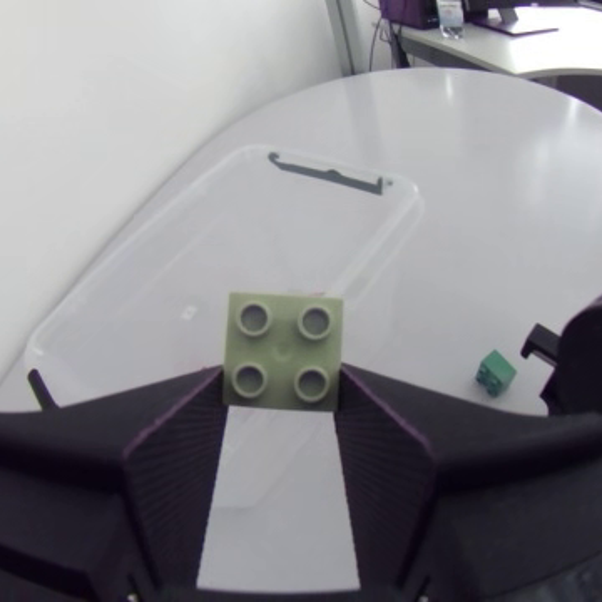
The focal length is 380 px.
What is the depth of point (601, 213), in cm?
38.5
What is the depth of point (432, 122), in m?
0.62
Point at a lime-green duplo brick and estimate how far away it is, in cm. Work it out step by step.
Pixel: (285, 326)
Edge pixels: (226, 349), (340, 354)
Size in pixels = sqrt((340 - 226)**2 + (354 - 349)**2) = 114 px
True size ~ 2.9 cm
Distance from the camera = focal length * true size / size in pixels = 380 * 2.9 / 114 = 9.7 cm
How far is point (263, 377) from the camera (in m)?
0.09
